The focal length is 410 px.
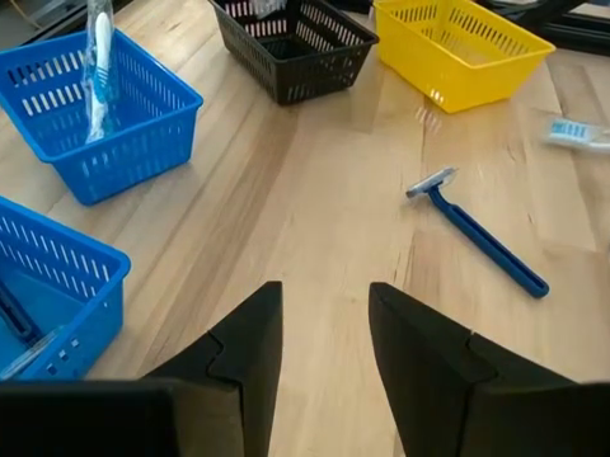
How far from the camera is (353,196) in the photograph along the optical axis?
12.66 inches

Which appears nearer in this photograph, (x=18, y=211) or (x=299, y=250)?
(x=18, y=211)

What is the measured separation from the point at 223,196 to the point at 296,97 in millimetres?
144

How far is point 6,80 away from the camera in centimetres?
31.3

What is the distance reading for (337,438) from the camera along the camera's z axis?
20.5 centimetres

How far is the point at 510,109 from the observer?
425 millimetres

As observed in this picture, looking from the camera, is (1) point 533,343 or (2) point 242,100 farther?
(2) point 242,100

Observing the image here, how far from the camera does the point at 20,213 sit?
0.684 feet

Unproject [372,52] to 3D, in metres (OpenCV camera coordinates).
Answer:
(0.078, -0.204, 0.480)

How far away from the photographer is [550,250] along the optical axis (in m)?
0.302

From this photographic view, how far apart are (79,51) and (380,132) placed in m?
0.271

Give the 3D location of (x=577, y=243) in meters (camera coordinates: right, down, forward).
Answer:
(0.201, 0.011, 0.309)

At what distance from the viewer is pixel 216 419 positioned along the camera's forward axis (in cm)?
4.9

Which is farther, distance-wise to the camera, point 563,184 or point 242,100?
point 242,100

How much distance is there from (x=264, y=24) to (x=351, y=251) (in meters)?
0.322

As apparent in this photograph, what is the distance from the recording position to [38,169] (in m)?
0.312

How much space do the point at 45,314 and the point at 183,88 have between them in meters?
0.176
